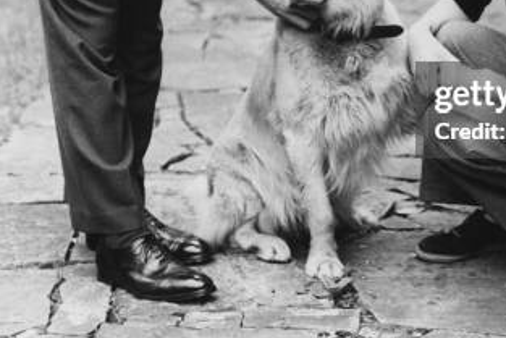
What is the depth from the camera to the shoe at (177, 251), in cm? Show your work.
Edges: (85, 242), (213, 254)
True size across the view ~ 37.5 cm
Apparent size = sqrt((213 - 85)**2 + (254 - 242)**2) = 129 px
Focal length ~ 1200 px
Distance from the camera = focal length * true size / apparent size = 1200 * 37.5 / 129 = 348.8 cm
